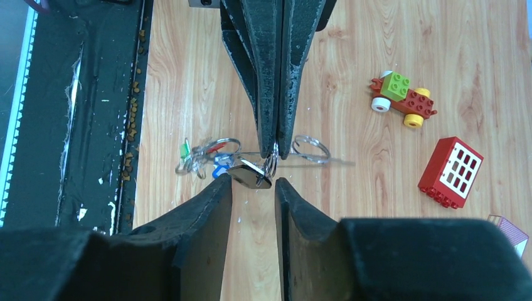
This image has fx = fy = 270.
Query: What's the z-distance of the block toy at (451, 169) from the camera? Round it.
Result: 17in or so.
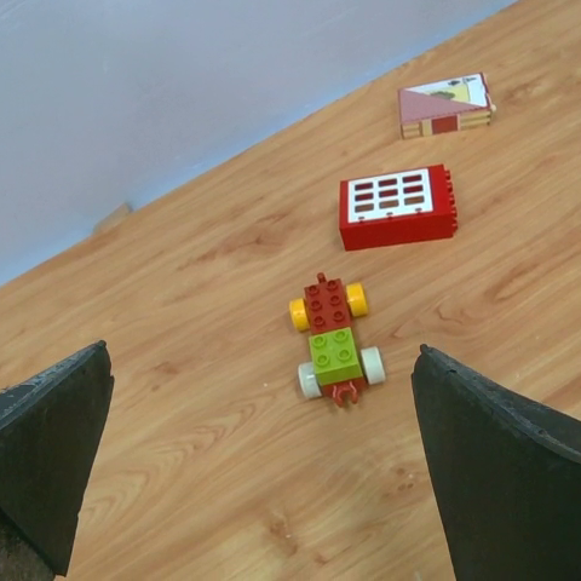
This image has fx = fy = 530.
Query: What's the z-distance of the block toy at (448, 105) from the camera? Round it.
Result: 21in or so.
